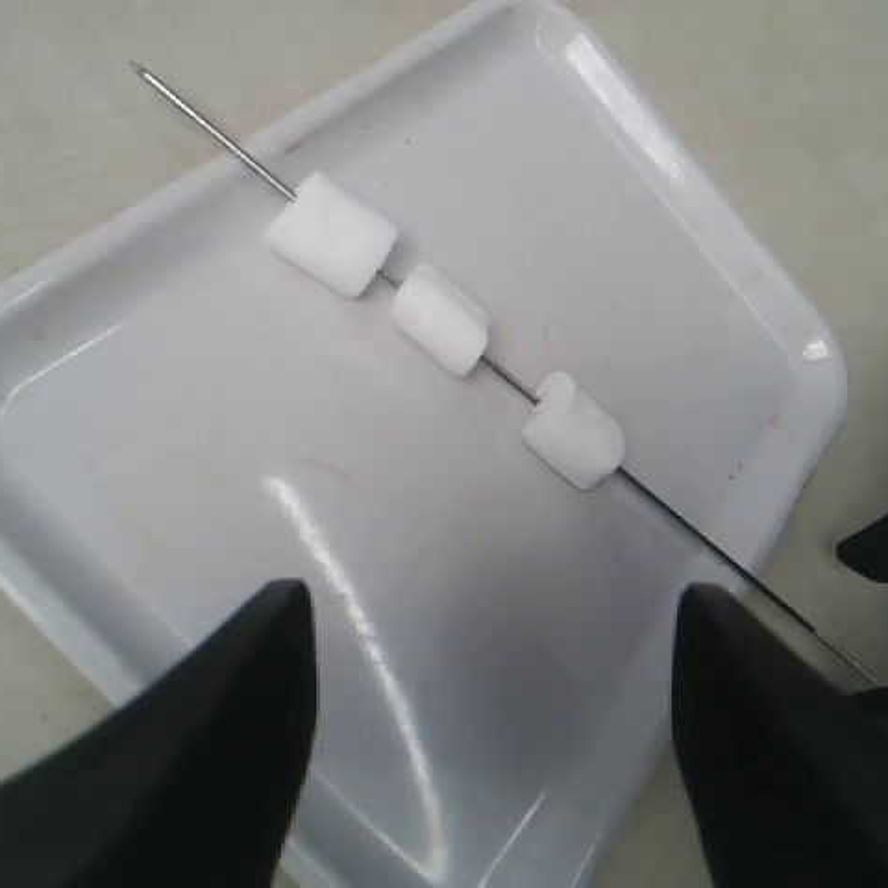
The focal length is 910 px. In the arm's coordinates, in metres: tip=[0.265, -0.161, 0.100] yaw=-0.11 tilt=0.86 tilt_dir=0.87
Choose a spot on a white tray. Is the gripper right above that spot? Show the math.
White tray: at (124, 426)
Where the gripper would land: (229, 671)
Offset right in the image ≈ -0.028 m
Offset up in the image ≈ 0.054 m
Image right, in the arm's axes = (cos(yaw), sin(yaw)) = (cos(-0.11), sin(-0.11)) = (0.994, -0.110)
Image up, in the arm's axes = (-sin(yaw), cos(yaw)) = (0.110, 0.994)
Move = offset right * image right + offset up * image up = -0.028 * (0.994, -0.110) + 0.054 * (0.110, 0.994) = (-0.022, 0.057) m
Goal = tip + move = (0.265, -0.161) + (-0.022, 0.057) = (0.243, -0.104) m
Distance to move = sqrt((-0.022)^2 + 0.057^2) = 0.061 m
Lined up (within 0.02 m)? 0.061 >= 0.02, so no
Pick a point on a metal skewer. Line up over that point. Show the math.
Metal skewer: at (206, 124)
Where the gripper would land: (229, 671)
Offset right in the image ≈ -0.018 m
Offset up in the image ≈ 0.142 m
Image right, in the arm's axes = (cos(yaw), sin(yaw)) = (cos(-0.11), sin(-0.11)) = (0.994, -0.110)
Image up, in the arm's axes = (-sin(yaw), cos(yaw)) = (0.110, 0.994)
Move = offset right * image right + offset up * image up = -0.018 * (0.994, -0.110) + 0.142 * (0.110, 0.994) = (-0.002, 0.143) m
Goal = tip + move = (0.265, -0.161) + (-0.002, 0.143) = (0.263, -0.018) m
Distance to move = sqrt((-0.002)^2 + 0.143^2) = 0.143 m
Lined up to begin with (within 0.02 m)? 0.143 >= 0.02, so no
